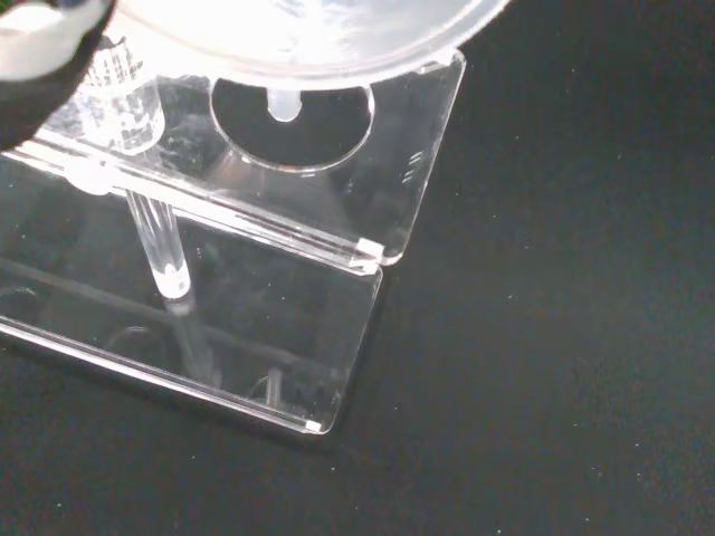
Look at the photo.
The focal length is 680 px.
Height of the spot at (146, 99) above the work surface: 7.0 in
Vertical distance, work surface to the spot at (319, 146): 7.0 in
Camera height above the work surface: 13.2 in
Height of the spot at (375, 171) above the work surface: 7.1 in
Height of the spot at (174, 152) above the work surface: 7.0 in
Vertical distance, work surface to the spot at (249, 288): 0.0 in
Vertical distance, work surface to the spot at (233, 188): 7.0 in
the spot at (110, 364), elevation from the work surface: 0.0 in
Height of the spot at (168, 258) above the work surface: 1.8 in
